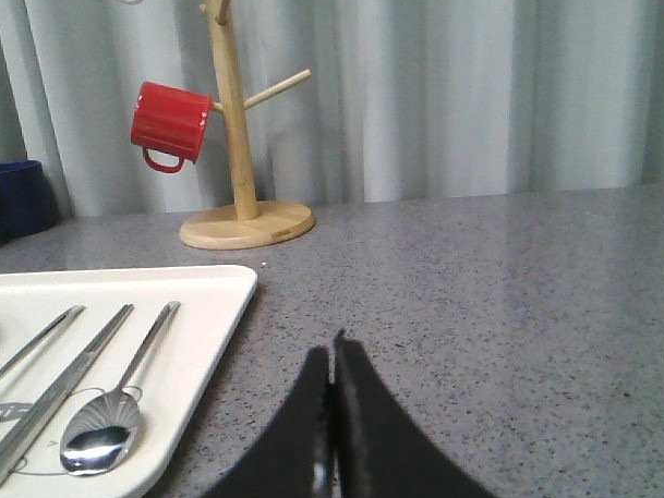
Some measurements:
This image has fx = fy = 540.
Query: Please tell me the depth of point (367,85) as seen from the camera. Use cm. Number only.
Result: 61.5
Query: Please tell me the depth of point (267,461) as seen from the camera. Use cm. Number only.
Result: 7.3
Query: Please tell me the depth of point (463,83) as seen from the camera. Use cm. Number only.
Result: 62.6
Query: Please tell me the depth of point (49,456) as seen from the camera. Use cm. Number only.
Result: 26.9
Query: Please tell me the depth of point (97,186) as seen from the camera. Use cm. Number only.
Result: 69.9
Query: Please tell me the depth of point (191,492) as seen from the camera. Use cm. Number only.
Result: 24.1
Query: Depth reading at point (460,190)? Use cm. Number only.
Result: 67.3
